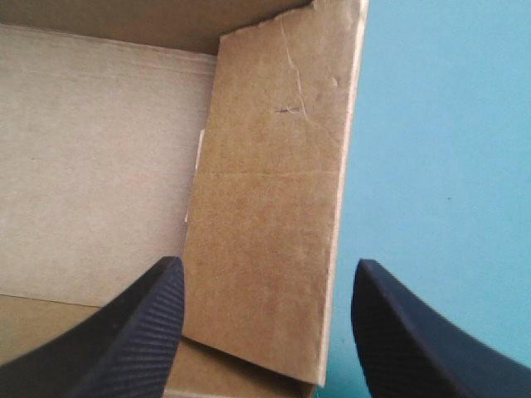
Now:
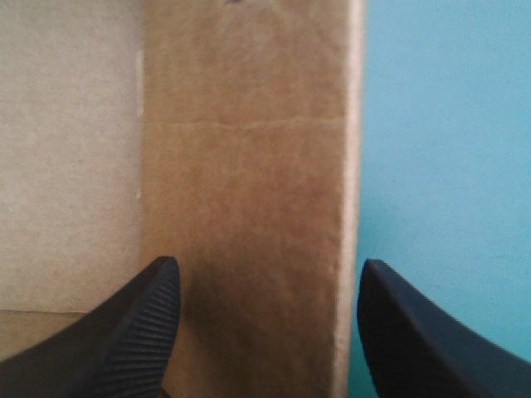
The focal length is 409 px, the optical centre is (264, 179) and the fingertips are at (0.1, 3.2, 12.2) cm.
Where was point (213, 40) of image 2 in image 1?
[264, 129]
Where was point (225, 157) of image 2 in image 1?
[265, 191]
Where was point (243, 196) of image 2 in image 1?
[277, 211]
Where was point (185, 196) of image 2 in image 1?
[230, 215]
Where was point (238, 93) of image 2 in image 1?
[278, 157]
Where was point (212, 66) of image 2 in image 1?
[261, 143]
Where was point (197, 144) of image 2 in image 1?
[244, 185]
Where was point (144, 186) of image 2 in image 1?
[194, 214]
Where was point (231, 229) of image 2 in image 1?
[267, 229]
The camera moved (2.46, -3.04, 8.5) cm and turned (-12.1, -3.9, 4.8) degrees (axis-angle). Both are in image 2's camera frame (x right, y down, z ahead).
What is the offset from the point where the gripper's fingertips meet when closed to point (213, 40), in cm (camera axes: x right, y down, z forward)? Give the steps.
Match in image 1: (264, 129)
Lens distortion: small
With the camera's turn undone = (264, 129) rotated by (12.1, 3.9, -4.8) degrees = (284, 36)
Shift in x = 284 - 213 = 71 px
Pixels from centre = 284 - 264 = 20 px
Depth = (focal length * move right - pixels from centre * move ahead) / shift = (409 * 2.46 - 20 * 8.5) / 71 = (1006.14 - 170) / 71 = 836.14 / 71 = 11.8 cm
Right of the camera = (x - centre x) * depth / focal length = (213 - 264) * 11.8 / 409 = -1.5 cm
Down from the camera = (y - centre y) * depth / focal length = (40 - 179) * 11.8 / 409 = -4.0 cm
Offset = (right, down, depth) - fingertips = (-1.5, -4.0, 11.8) - (0.1, 3.2, 12.2) = (-1.6, -7.2, -0.4) cm
If I closed now, would that point be between the fingertips? no
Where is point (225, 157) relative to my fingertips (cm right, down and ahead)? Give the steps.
Match in image 1: (265, 191)
Lens distortion: small
With the camera's turn undone = (265, 191) rotated by (12.1, 3.9, -4.8) degrees = (291, 102)
Shift in x = 291 - 225 = 66 px
Pixels from centre = 291 - 264 = 27 px
Depth = (focal length * move right - pixels from centre * move ahead) / shift = (409 * 2.46 - 27 * 8.5) / 66 = (1006.14 - 229.5) / 66 = 776.64 / 66 = 11.8 cm
Right of the camera = (x - centre x) * depth / focal length = (225 - 264) * 11.8 / 409 = -1.1 cm
Down from the camera = (y - centre y) * depth / focal length = (157 - 179) * 11.8 / 409 = -0.6 cm
Offset = (right, down, depth) - fingertips = (-1.1, -0.6, 11.8) - (0.1, 3.2, 12.2) = (-1.2, -3.8, -0.4) cm
If I closed now, would that point be between the fingertips? no
